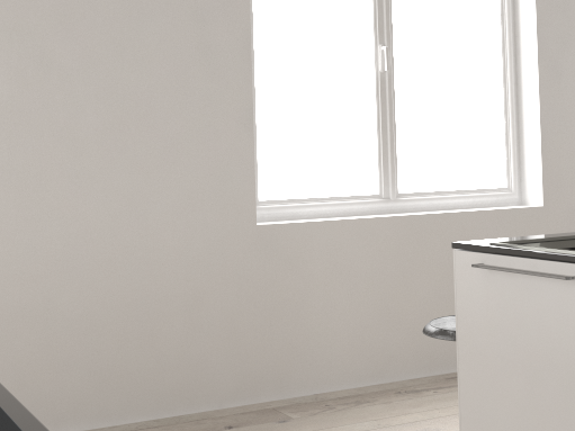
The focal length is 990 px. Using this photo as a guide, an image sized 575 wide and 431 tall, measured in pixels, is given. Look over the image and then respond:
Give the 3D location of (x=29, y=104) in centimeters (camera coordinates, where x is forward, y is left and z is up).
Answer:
(421, 109, 47)

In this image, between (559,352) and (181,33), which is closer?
(559,352)

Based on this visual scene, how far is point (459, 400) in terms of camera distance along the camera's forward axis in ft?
9.36

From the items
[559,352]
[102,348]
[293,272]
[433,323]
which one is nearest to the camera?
[559,352]

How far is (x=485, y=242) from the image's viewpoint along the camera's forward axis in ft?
9.17

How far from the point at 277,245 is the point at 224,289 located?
33cm

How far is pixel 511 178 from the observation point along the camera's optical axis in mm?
5605

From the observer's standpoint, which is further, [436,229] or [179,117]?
[436,229]

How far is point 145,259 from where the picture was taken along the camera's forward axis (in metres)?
4.47

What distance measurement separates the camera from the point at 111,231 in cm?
440

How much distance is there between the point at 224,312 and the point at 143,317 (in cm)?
39

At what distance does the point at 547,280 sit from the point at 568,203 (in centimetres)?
324

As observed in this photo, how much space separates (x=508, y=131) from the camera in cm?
559

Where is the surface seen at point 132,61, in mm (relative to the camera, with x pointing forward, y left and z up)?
(4405, 693, 688)

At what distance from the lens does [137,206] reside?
14.6ft

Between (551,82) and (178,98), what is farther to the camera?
(551,82)

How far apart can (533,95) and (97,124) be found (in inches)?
98.5

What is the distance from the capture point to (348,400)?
4.72 m

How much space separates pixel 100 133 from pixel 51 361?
100cm

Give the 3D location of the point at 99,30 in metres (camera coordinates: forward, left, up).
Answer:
(4.33, 0.83, 0.81)

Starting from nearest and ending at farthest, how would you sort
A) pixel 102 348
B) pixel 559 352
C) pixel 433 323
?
1. pixel 559 352
2. pixel 433 323
3. pixel 102 348

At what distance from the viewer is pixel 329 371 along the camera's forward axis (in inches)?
194

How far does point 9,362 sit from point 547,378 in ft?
8.20
